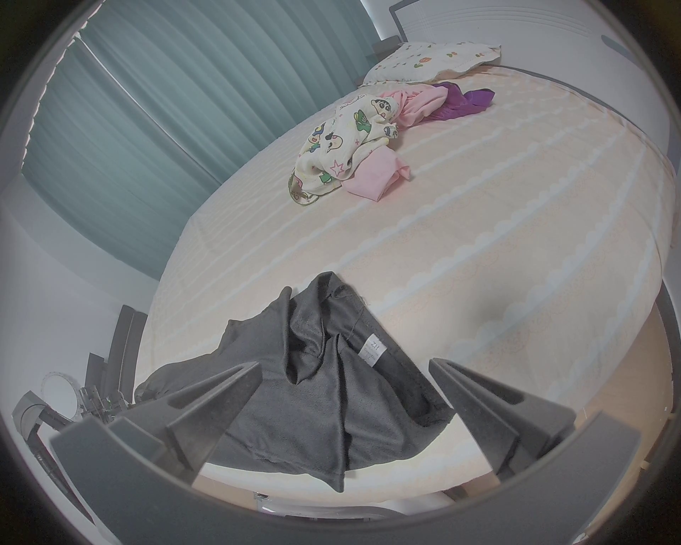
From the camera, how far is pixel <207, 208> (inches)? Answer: 35.5 inches
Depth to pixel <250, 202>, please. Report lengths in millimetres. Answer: 521 millimetres
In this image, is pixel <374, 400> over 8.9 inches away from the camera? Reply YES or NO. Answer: NO
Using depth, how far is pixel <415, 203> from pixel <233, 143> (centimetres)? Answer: 155.8 centimetres
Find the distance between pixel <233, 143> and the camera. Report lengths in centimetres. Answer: 110.2 centimetres
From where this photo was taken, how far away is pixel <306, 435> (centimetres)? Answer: 13.0 centimetres
